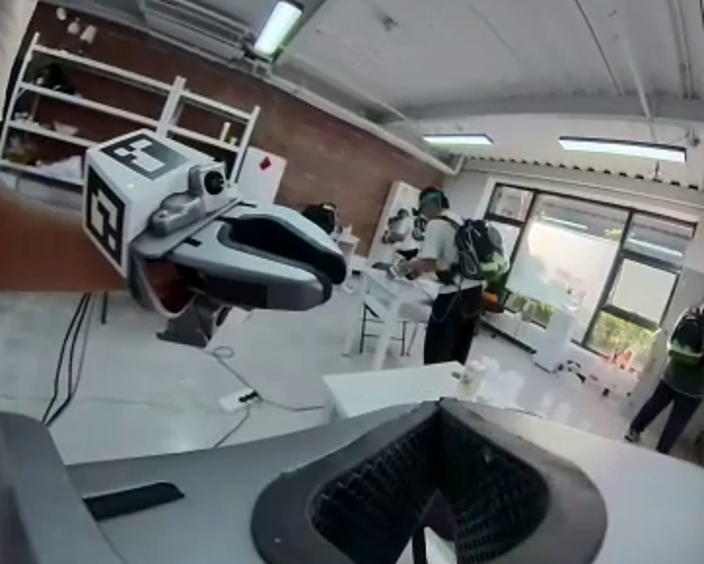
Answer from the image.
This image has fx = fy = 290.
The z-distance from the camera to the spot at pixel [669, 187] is 2183 millimeters.
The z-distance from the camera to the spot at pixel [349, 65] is 3274 millimeters.
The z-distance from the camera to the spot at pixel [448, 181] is 5510 millimeters.
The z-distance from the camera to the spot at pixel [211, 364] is 2009 millimeters.
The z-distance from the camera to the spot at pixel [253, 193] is 3968 millimeters.
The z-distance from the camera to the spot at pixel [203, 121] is 3782 millimeters.
